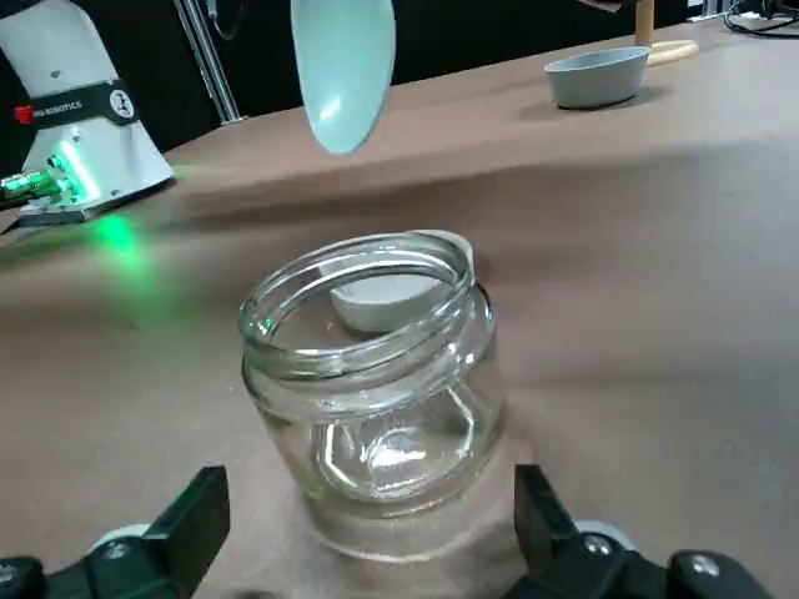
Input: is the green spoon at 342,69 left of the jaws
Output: Yes.
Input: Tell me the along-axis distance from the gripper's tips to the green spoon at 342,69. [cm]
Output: 23.2
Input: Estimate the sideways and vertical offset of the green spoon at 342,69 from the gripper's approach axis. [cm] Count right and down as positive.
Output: -3.6, -20.4
